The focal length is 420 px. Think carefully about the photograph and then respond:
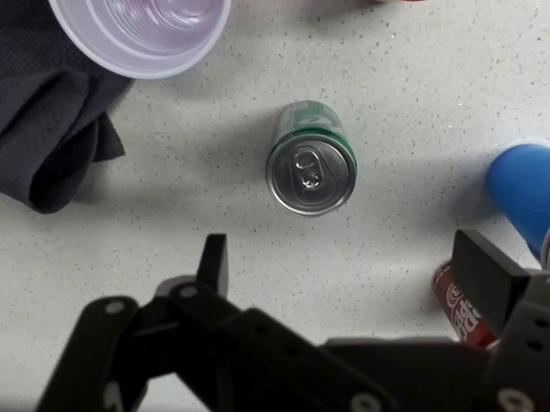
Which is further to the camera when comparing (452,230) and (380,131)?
(452,230)

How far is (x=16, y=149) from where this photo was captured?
1.011 ft

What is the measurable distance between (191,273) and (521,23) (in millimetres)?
348

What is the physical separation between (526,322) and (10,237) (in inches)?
17.50

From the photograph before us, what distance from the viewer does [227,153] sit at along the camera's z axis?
14.37 inches

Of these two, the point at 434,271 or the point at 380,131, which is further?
the point at 434,271

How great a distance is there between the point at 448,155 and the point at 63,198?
0.317 metres

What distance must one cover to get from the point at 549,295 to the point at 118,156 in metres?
0.336

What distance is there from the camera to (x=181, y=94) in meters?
0.345

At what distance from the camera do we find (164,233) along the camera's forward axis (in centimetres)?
39.9

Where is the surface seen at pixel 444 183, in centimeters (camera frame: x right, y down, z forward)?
(14.6, -2.0, 36.8)

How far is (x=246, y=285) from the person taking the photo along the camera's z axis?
420mm

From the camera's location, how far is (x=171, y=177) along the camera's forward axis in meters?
0.376

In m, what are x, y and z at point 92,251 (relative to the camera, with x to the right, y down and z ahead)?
(-0.181, 0.045, 0.411)

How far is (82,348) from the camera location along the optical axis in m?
0.092

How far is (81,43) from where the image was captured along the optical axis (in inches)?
8.44

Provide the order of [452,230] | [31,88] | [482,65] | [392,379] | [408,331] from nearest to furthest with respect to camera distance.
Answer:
1. [392,379]
2. [31,88]
3. [482,65]
4. [452,230]
5. [408,331]

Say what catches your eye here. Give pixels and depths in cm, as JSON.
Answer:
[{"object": "green Sprite can", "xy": [312, 166], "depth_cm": 25.3}]
